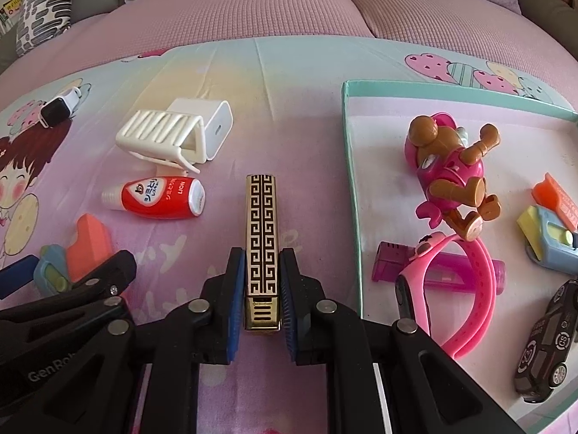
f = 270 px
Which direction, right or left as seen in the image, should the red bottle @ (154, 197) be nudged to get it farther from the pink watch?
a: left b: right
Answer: a
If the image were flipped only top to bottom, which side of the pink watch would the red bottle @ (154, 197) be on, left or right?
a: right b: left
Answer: b
